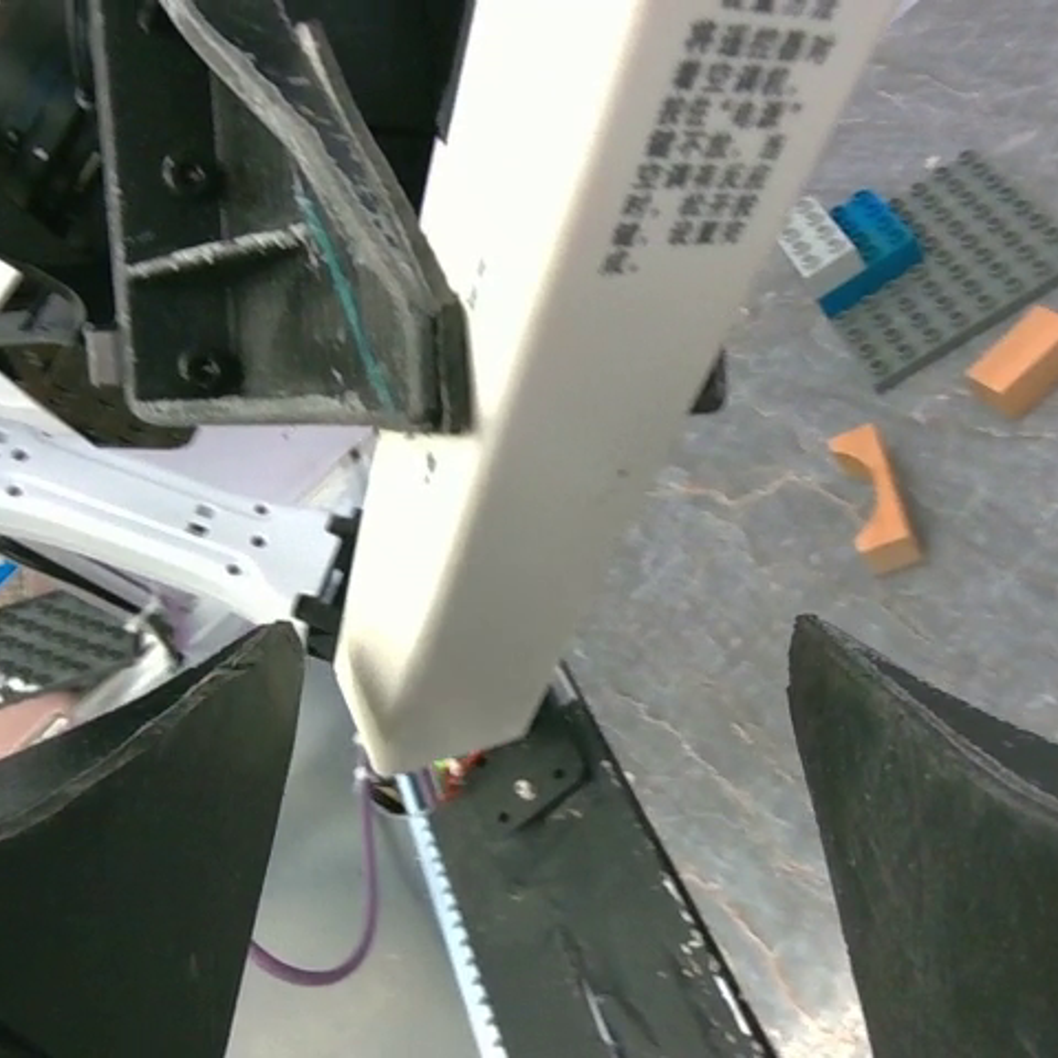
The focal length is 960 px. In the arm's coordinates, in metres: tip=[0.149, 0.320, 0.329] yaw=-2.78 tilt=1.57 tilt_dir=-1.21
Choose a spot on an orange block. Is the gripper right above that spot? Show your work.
Orange block: pixel (1039, 351)
Spot straight below the gripper: (541, 641)
Offset right in the picture ≈ 0.103 m
Offset up in the picture ≈ 0.280 m
Picture right, in the arm's axes = (cos(yaw), sin(yaw)) = (cos(-2.78), sin(-2.78)) = (-0.935, -0.354)
Picture up, in the arm's axes = (-sin(yaw), cos(yaw)) = (0.354, -0.935)
Move = offset right × picture right + offset up × picture up = 0.103 × (-0.935, -0.354) + 0.280 × (0.354, -0.935) = (0.003, -0.298) m
Target = tip + move = (0.149, 0.320) + (0.003, -0.298) = (0.152, 0.022) m
Length of the move = √(0.003² + (-0.298)²) = 0.298 m
Lined up (within 0.02 m)? 0.298 ≥ 0.02, so no
